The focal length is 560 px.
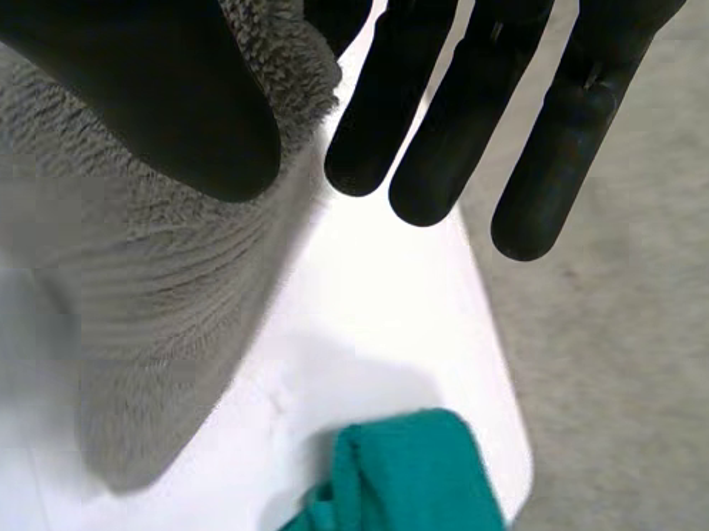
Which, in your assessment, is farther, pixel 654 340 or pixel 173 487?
pixel 654 340

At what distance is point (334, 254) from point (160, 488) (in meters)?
0.236

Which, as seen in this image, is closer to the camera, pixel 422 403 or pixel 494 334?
pixel 422 403

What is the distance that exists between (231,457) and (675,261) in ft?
1.583

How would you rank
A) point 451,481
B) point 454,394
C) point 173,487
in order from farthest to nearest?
1. point 454,394
2. point 451,481
3. point 173,487

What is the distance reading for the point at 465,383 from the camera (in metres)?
0.612

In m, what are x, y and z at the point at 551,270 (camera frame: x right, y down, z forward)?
(0.229, 0.005, 0.656)

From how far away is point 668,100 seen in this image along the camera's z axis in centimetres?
55.6

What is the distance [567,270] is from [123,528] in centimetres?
52.3

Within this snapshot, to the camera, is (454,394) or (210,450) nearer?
(210,450)

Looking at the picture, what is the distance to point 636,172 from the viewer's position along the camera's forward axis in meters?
0.584

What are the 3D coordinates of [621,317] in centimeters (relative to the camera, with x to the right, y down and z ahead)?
(29.3, 5.7, 62.1)

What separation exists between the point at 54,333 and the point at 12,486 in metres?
0.072

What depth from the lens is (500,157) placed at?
0.665 meters

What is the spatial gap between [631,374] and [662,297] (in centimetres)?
9.5

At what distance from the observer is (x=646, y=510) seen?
0.641 meters

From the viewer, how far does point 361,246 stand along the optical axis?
0.520m

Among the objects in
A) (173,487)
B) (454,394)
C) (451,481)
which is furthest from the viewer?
(454,394)

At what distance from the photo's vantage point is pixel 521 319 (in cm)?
69.0

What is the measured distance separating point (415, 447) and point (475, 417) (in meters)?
0.218

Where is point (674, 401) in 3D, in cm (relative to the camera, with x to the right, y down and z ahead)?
(34.1, 14.5, 60.5)

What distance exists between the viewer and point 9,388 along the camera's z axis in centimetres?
26.4

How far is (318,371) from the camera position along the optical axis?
43.2cm
